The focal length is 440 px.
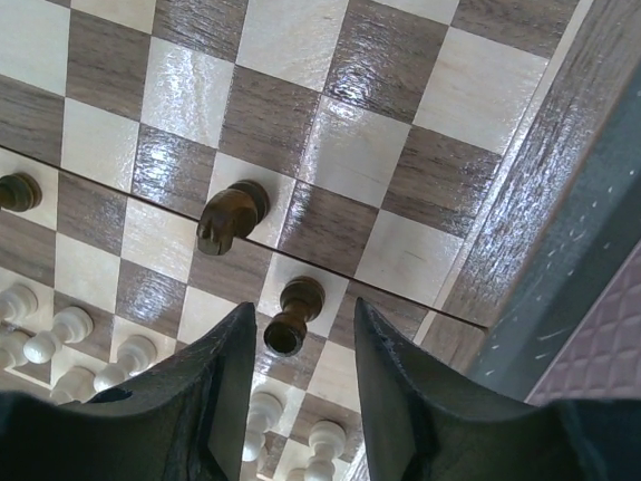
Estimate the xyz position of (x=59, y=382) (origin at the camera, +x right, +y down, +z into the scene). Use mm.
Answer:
(-124, 67, 203)

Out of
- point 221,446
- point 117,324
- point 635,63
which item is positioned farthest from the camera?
point 117,324

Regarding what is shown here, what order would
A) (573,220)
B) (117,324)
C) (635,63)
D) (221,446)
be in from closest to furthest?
(221,446), (635,63), (573,220), (117,324)

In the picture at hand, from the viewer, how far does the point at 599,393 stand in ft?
0.488

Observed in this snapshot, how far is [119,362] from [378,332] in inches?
4.94

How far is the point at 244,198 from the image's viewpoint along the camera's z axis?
140 millimetres

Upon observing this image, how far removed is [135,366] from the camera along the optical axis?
18.5 cm

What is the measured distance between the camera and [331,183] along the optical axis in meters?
0.152

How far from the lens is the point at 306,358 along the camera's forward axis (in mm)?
180

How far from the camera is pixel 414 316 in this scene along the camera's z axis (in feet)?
0.536

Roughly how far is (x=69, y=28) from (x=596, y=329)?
221 mm

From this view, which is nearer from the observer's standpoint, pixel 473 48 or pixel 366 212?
pixel 473 48

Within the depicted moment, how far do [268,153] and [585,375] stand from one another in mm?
141

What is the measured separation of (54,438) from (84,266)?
0.171 metres

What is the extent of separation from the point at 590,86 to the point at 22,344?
9.97 inches

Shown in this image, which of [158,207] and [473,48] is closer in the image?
[473,48]

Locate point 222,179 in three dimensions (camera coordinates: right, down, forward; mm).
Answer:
(-36, -22, 159)

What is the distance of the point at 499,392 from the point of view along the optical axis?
0.197 meters

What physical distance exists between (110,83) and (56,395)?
14.3 cm

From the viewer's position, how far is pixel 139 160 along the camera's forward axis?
163 mm

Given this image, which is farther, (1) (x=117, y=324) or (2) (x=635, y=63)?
(1) (x=117, y=324)

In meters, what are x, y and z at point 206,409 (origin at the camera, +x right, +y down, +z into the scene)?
(-0.019, 0.029, 0.073)

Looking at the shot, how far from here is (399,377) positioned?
0.085 metres
